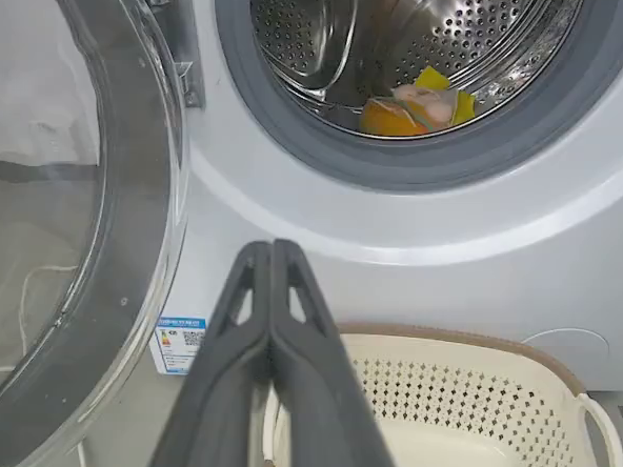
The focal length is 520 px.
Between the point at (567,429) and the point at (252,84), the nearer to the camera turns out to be the point at (252,84).
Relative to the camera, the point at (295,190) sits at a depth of 51.8 cm.
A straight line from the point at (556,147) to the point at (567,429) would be 27.8 cm long.
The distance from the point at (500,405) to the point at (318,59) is 55.9 cm.
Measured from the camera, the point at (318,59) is 81.6 cm away.
